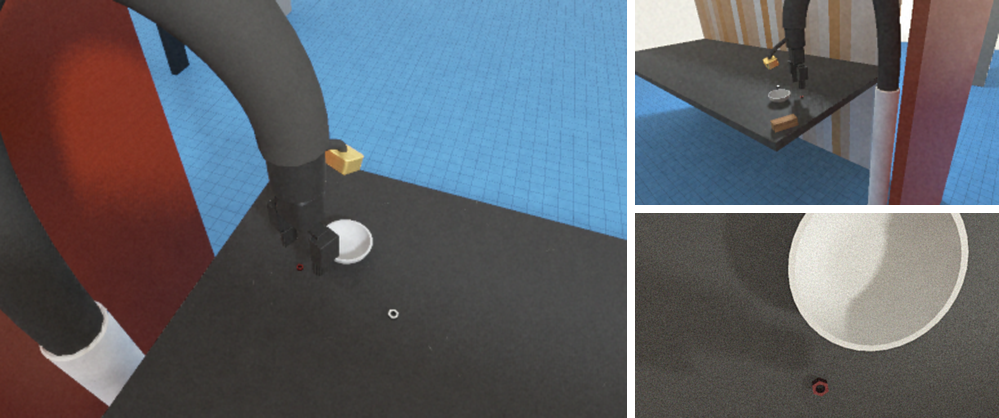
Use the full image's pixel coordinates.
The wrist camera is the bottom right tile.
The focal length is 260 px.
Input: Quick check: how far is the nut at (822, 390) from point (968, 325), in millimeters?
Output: about 98 mm
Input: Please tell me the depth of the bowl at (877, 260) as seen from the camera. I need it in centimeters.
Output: about 14.3 cm
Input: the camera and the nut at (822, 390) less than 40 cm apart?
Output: yes
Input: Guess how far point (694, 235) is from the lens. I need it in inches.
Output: about 5.3 in
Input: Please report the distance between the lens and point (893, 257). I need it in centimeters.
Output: about 14.3 cm
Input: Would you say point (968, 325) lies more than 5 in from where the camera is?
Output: yes
